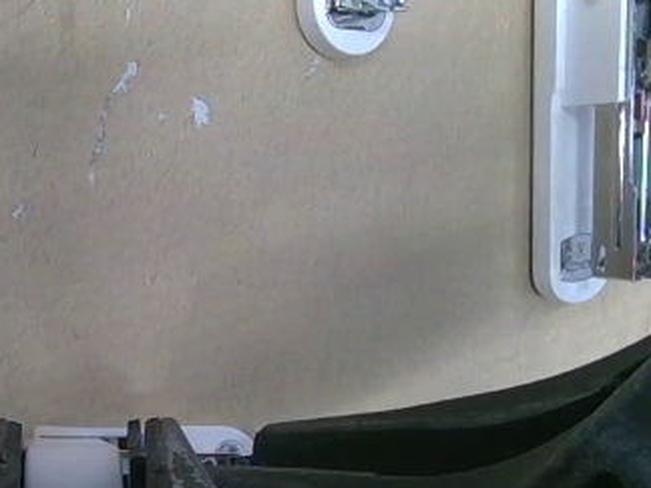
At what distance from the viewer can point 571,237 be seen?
0.961 feet

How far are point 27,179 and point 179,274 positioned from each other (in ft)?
0.154

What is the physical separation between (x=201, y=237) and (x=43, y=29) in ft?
0.212

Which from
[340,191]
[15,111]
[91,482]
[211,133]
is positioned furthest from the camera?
[340,191]

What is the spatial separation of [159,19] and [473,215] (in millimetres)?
120

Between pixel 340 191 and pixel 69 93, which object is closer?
pixel 69 93

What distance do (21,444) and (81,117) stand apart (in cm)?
9.4

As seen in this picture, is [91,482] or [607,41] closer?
[91,482]

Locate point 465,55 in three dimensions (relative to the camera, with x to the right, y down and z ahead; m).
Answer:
(0.039, -0.055, 0.273)

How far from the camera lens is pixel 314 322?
0.803ft

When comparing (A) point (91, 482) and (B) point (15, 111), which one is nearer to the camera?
(A) point (91, 482)

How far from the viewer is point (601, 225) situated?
285 mm

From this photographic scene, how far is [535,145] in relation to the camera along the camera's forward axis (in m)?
0.292

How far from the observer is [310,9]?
0.747 ft

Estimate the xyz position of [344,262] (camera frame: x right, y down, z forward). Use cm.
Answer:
(0.4, 0.5, 25.0)

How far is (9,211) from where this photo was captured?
186 millimetres

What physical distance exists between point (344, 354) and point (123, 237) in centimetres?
7.9

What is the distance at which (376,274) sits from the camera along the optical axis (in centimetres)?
25.8

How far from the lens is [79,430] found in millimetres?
199

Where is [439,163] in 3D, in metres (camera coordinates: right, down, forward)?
(0.032, -0.023, 0.270)

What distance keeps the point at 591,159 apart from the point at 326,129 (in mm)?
92

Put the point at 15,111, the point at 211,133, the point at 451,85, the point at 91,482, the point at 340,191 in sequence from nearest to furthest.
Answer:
the point at 91,482 < the point at 15,111 < the point at 211,133 < the point at 340,191 < the point at 451,85

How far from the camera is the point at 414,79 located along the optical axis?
0.261m
